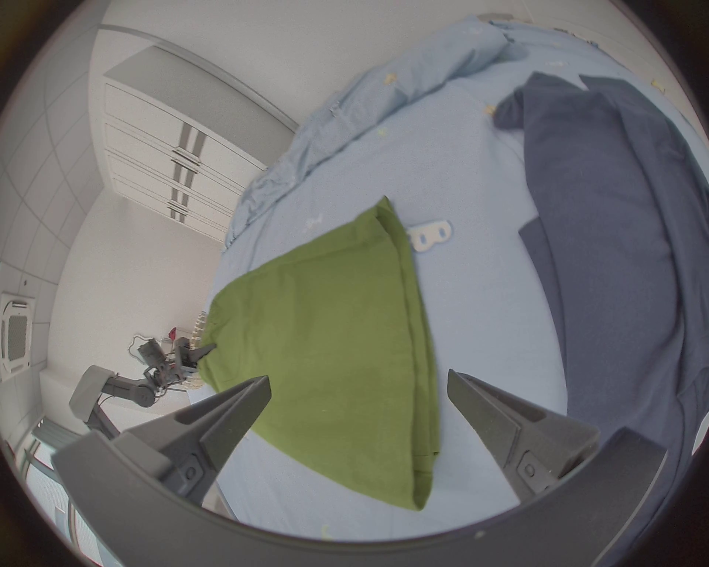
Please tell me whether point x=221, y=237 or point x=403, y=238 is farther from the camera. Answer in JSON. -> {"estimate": "point x=221, y=237"}
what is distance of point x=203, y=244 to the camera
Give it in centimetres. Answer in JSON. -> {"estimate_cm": 216.8}
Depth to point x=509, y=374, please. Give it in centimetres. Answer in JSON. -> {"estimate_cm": 9.5}
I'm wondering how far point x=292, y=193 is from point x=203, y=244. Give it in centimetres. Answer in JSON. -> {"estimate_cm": 250.5}
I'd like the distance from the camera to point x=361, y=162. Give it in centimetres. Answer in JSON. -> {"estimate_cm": 31.4}
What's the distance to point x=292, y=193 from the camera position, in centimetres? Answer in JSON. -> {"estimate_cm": 52.1}
